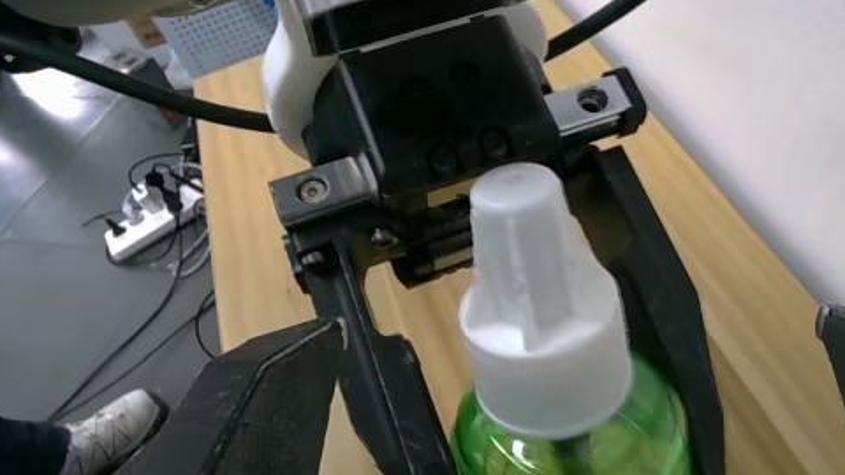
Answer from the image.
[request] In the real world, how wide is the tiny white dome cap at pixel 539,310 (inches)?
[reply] 1.0
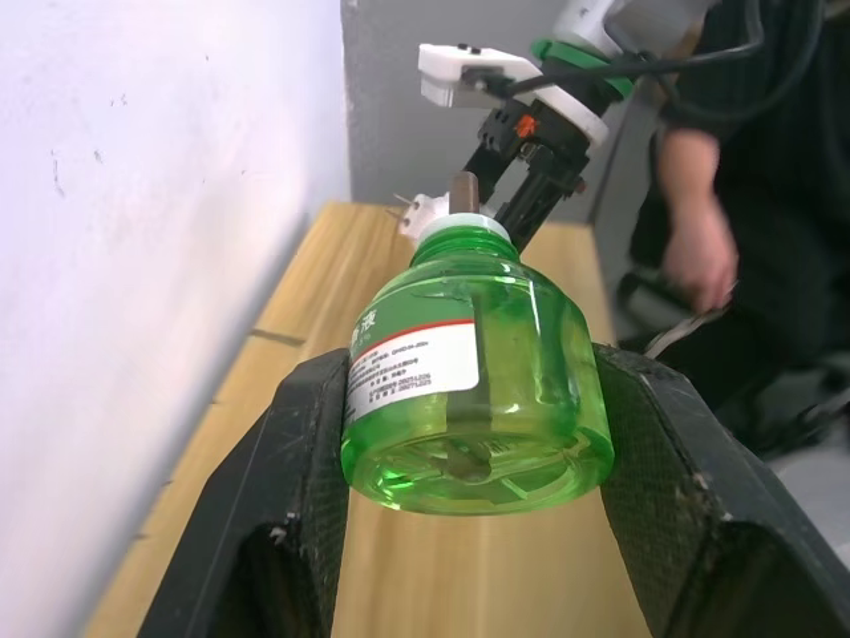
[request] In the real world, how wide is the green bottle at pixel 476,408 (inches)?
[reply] 1.5
